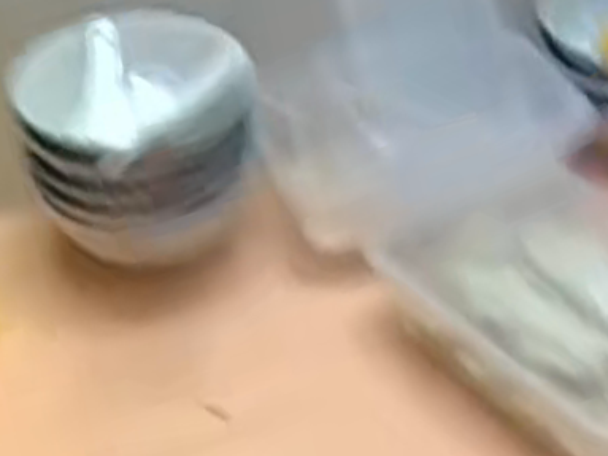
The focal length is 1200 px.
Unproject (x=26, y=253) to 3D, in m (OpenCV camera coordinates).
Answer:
(-0.201, 0.018, 0.867)

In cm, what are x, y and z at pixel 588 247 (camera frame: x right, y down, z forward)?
(17.0, 1.1, 72.1)

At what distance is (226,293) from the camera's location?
826mm

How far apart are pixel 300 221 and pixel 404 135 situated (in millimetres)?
95

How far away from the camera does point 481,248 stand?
743mm

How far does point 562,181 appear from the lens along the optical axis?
2.556 feet

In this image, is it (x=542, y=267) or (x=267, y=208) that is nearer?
(x=542, y=267)

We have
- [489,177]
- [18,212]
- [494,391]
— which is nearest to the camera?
[494,391]

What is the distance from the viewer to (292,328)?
2.590ft

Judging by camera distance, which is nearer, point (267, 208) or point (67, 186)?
point (67, 186)

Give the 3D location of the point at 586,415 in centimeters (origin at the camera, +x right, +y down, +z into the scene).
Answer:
(15.2, 10.1, 64.5)

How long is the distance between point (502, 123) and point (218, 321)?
0.763ft

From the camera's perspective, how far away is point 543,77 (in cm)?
83.2

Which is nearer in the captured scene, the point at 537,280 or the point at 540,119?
the point at 537,280

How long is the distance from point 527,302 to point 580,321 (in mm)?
34

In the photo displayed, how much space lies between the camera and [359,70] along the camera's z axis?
0.82 m

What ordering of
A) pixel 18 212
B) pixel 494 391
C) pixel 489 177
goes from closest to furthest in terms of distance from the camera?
pixel 494 391
pixel 489 177
pixel 18 212

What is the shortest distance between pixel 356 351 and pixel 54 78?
0.846ft

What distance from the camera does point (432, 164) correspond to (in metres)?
0.80

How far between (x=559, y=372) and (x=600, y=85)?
269 mm

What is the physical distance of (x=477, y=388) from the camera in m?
0.72

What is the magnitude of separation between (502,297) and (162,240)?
26.5 centimetres

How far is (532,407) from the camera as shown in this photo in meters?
0.67
